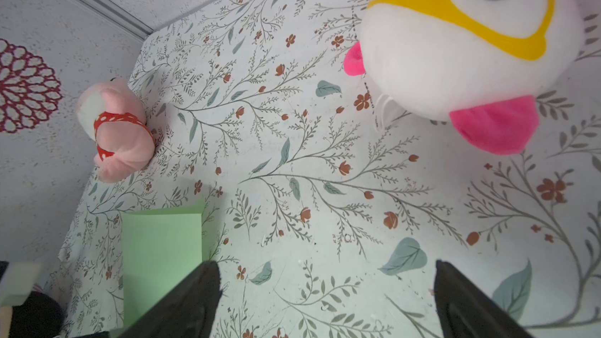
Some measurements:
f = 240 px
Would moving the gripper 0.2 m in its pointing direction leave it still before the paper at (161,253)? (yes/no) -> No
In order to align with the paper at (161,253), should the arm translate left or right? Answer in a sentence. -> To reach the paper at (161,253), the hand has to go left.
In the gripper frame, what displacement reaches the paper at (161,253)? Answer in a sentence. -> Measured from the fingertips in the gripper frame, the paper at (161,253) lies 0.169 m to the left, 0.122 m down and 0.111 m forward.
